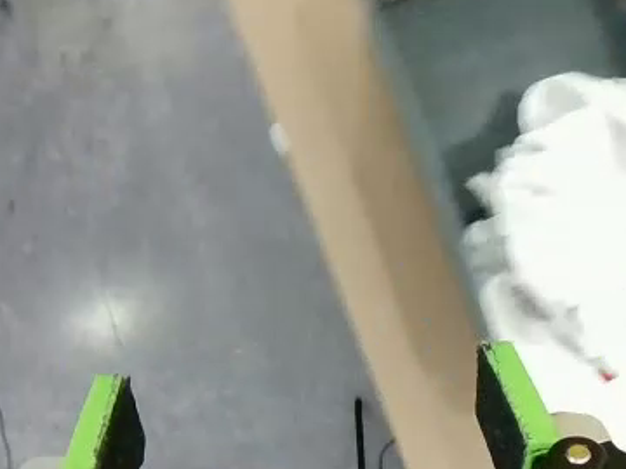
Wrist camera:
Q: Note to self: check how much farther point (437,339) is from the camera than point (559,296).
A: 148 mm
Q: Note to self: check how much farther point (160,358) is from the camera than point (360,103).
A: 933 mm
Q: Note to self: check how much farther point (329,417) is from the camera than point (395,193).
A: 908 mm
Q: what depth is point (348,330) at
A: 1366 mm
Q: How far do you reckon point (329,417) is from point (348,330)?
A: 207 mm
